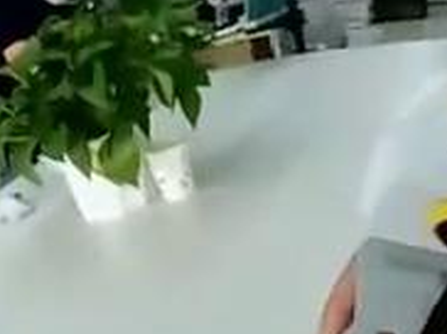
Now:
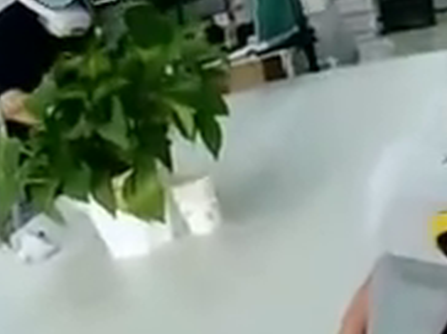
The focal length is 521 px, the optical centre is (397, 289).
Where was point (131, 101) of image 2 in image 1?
[113, 66]
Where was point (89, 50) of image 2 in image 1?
[77, 14]
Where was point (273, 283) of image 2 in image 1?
[240, 251]
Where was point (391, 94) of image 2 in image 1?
[375, 78]
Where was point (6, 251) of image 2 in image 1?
out of view
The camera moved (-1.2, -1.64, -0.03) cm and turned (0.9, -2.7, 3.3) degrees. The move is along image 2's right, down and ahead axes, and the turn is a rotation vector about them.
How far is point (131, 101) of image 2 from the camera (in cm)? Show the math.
Same point in image 1: (113, 66)
Lens distortion: too large to triangulate
Depth ≈ 53.6 cm
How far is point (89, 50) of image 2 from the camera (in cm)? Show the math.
Same point in image 1: (77, 14)
Lens distortion: too large to triangulate
Depth ≈ 55.1 cm
